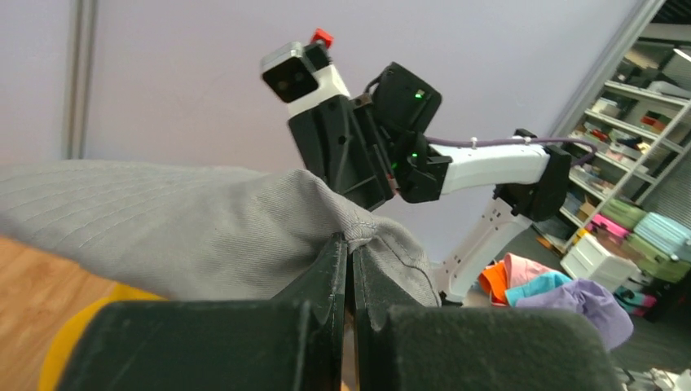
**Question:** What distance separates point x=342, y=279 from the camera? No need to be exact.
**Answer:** around 10 cm

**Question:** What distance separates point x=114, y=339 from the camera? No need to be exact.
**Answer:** around 3 cm

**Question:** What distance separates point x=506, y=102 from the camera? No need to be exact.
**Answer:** around 82 cm

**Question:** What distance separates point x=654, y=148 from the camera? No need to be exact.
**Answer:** around 376 cm

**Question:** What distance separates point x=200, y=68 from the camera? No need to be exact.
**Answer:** around 71 cm

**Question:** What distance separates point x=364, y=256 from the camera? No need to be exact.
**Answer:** around 11 cm

